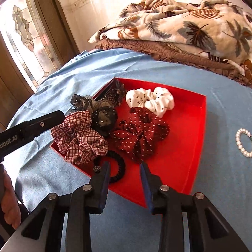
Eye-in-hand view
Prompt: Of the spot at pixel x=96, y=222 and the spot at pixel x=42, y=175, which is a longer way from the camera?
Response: Given the spot at pixel x=96, y=222 and the spot at pixel x=42, y=175, the farther one from the lens is the spot at pixel x=42, y=175.

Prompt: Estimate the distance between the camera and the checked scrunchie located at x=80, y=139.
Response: Seen from the camera, the checked scrunchie located at x=80, y=139 lies at a depth of 17.1cm.

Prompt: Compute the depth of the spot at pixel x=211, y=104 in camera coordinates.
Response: The estimated depth of the spot at pixel x=211, y=104 from the camera is 23.5cm.

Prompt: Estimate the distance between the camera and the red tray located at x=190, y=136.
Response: The distance between the camera and the red tray located at x=190, y=136 comes out to 19.4cm.

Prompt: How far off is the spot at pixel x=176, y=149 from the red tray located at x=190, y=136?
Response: Straight-line distance, the red tray located at x=190, y=136 to the spot at pixel x=176, y=149: 4.2cm.

